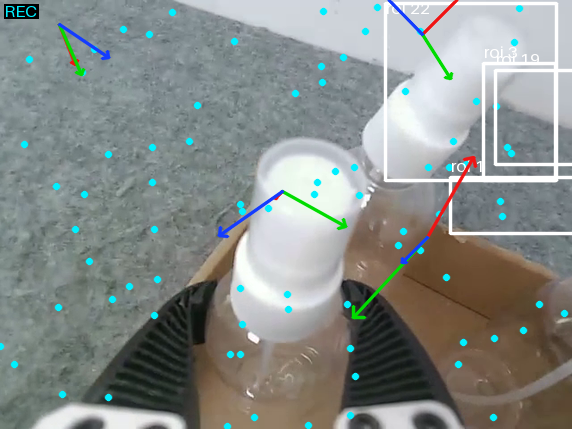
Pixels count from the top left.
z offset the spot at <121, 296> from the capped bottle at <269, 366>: 119 mm
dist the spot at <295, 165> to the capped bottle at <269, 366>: 67 mm
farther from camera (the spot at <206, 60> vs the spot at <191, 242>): the spot at <206, 60>
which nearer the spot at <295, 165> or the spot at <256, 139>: the spot at <295, 165>
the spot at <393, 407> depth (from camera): 79 mm
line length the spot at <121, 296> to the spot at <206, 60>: 238 mm
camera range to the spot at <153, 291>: 250 mm
